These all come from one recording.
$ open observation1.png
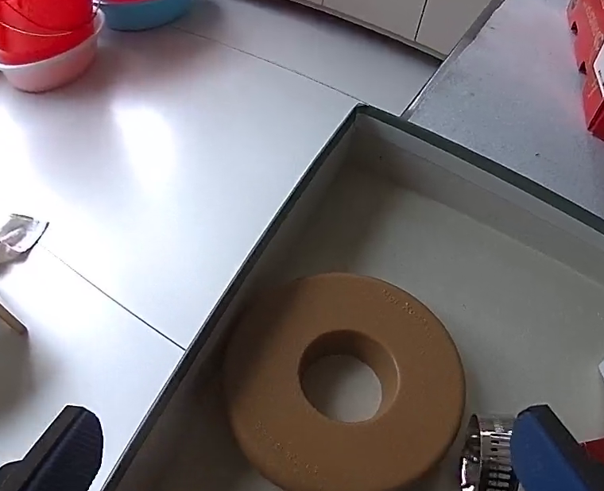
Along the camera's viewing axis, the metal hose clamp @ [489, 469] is 13 centimetres out.
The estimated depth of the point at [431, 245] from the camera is 22 centimetres.
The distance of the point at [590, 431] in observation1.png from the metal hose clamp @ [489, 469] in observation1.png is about 8 centimetres.
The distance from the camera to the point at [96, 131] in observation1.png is 101 centimetres.
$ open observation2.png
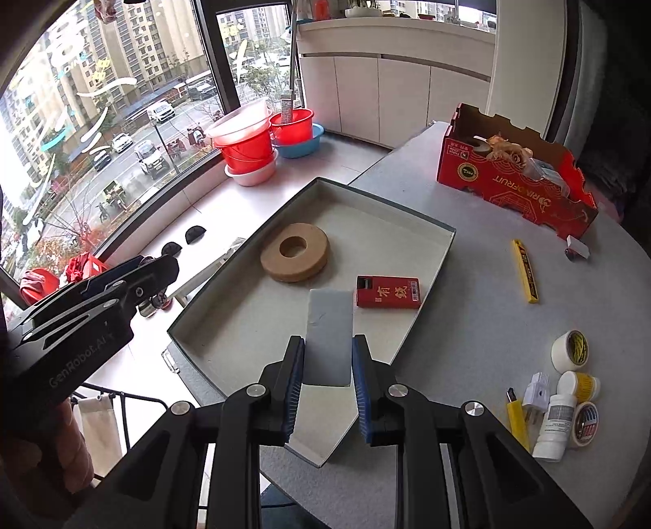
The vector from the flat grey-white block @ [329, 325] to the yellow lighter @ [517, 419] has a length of 22 centimetres.
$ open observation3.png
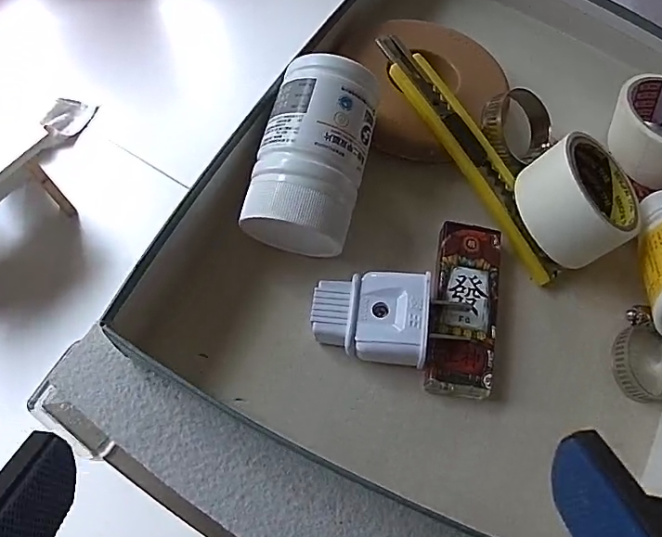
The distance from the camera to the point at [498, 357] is 21 centimetres.
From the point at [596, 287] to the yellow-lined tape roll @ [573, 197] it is 5 centimetres.
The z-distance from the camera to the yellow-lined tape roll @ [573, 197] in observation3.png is 19 centimetres.
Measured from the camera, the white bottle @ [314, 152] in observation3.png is 19 centimetres away.
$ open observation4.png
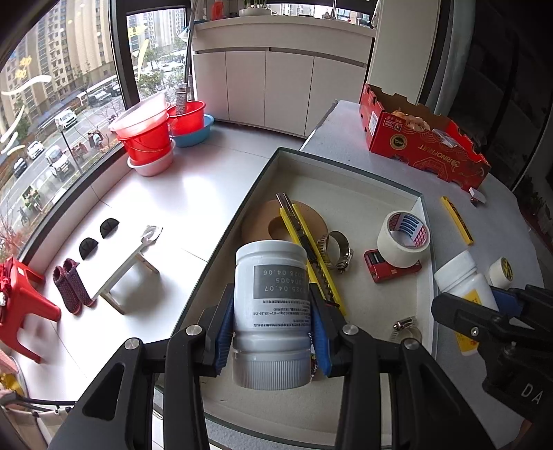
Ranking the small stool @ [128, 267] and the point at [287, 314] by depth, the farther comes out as the small stool @ [128, 267].
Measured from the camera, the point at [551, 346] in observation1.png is 19 centimetres away.
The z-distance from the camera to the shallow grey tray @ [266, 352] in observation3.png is 20 centimetres.
